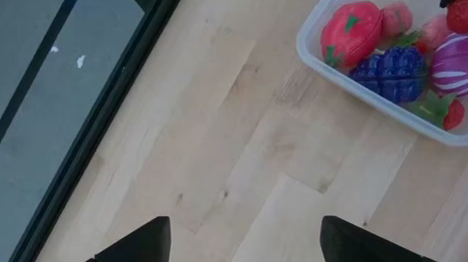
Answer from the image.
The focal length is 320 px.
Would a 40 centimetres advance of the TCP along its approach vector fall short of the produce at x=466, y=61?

No.

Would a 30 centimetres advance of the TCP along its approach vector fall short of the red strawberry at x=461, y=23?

No.

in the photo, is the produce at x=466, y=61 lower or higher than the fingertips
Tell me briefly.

In the photo, the produce at x=466, y=61 appears higher than the fingertips.

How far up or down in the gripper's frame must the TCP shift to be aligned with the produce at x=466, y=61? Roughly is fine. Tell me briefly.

You'd move 2 inches up.

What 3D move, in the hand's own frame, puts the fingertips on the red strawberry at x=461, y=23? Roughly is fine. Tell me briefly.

Go 7 inches right, 3 inches up and 6 inches forward.

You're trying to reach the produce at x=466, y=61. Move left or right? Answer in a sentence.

The lateral correction needed for the produce at x=466, y=61 is to the right.

